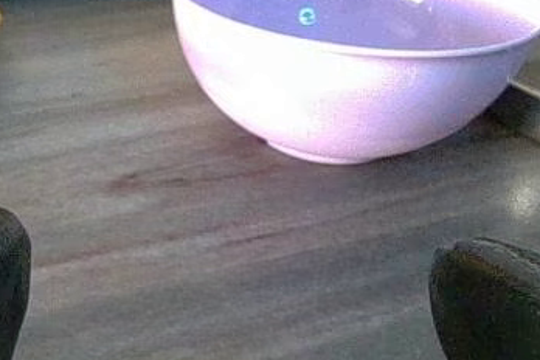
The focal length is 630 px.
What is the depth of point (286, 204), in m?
0.238
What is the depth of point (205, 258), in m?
0.212
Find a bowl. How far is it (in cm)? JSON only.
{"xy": [349, 50], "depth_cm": 19.2}
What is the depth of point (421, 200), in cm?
24.2
